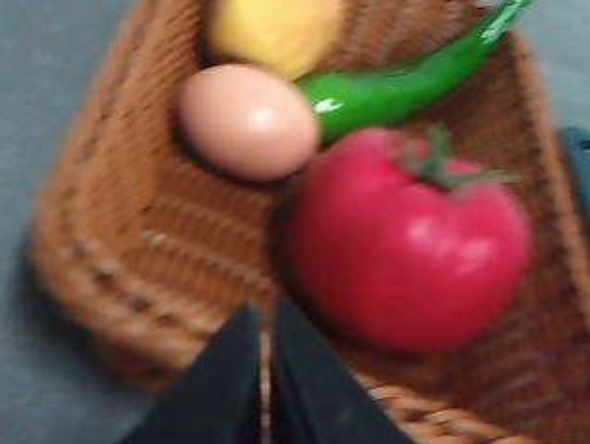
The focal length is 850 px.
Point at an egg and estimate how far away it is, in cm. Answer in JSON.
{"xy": [247, 123], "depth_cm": 33.0}
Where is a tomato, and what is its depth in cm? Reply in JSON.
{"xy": [406, 243], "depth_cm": 27.1}
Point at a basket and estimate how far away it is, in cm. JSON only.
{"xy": [123, 236], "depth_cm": 30.2}
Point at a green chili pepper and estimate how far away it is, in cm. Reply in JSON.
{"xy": [412, 81], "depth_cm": 41.6}
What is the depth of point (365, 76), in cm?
40.3
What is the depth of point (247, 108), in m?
0.332
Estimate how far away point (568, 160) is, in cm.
51.1
